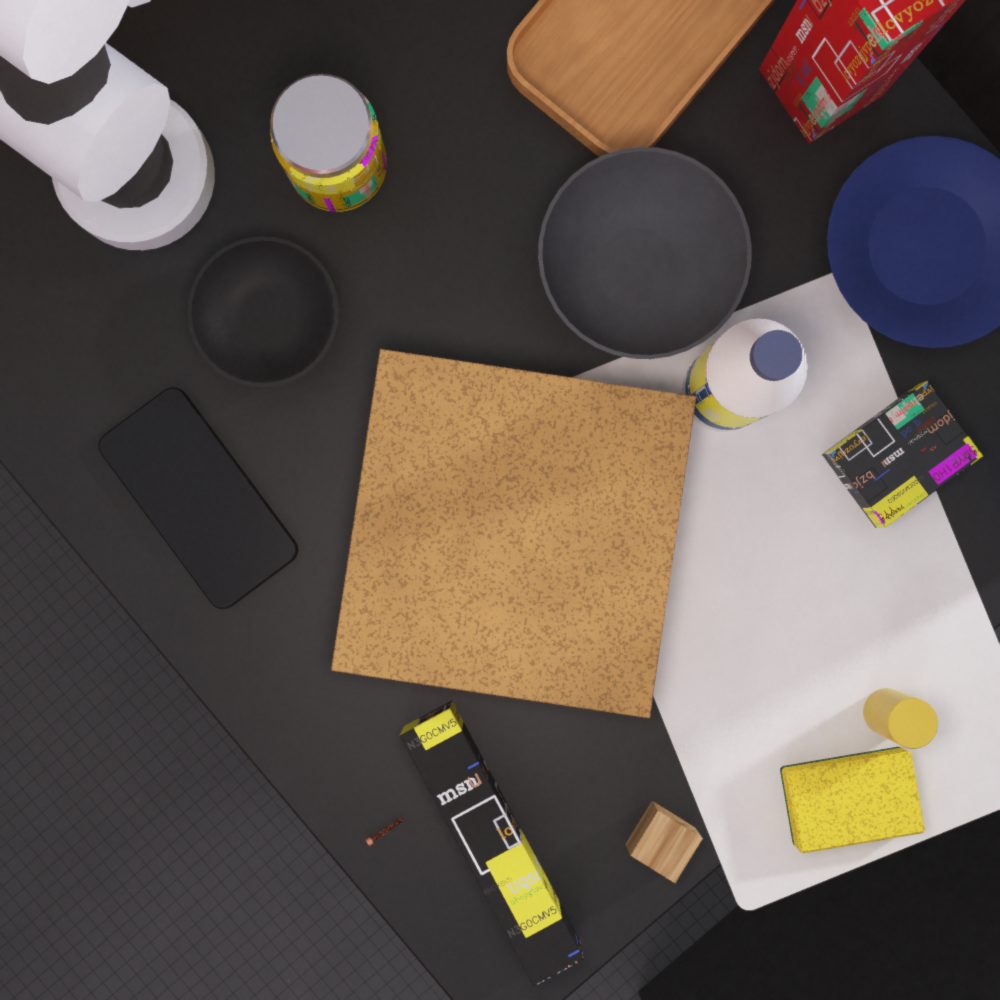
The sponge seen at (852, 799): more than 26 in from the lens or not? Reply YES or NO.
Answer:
YES
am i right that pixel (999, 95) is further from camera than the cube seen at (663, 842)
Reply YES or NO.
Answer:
YES
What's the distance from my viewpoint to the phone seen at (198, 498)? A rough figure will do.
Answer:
The phone seen at (198, 498) appears at a camera distance of 39 in.
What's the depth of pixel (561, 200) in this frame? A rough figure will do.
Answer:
Pixel (561, 200) appears at a camera distance of 38 in.
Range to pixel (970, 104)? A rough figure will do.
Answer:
From where the picture was taken, pixel (970, 104) is about 52 in away.
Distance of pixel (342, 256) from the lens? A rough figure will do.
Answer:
Measured from the camera, pixel (342, 256) is 40 in away.
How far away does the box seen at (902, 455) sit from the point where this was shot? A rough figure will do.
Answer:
The box seen at (902, 455) lies at roughly 39 in from the camera.
